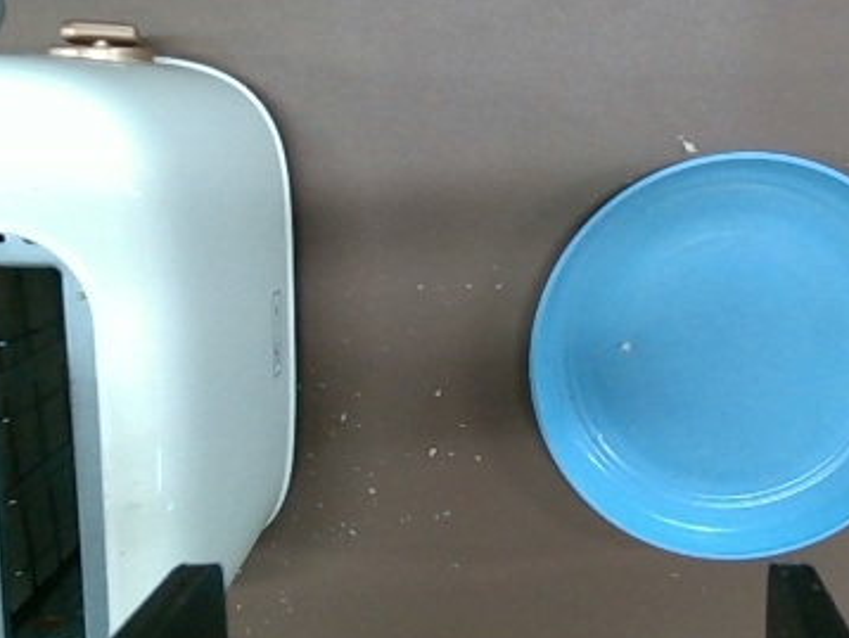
Do you agree or disagree: the gripper isn't to the right of the white toaster in the wrist camera image.
Answer: Disagree
Which way should I slide the crop box to centre the white toaster, left or right?
Answer: Left
If a printed copy of the photo were rotated by 180 degrees twice, where would the blue plate at column 743, row 342 be, right or left?
Answer: Right
